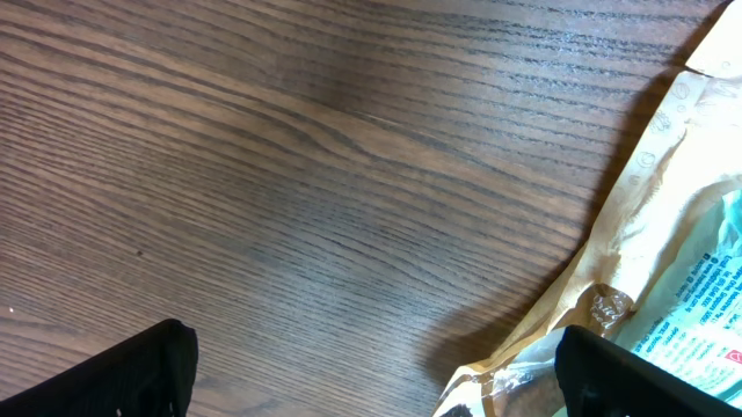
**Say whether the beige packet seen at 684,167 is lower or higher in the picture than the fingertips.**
higher

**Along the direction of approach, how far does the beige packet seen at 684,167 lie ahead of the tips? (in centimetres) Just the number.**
5.0

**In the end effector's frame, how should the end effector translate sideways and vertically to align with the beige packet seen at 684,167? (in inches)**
right: 4.2 / up: 1.2

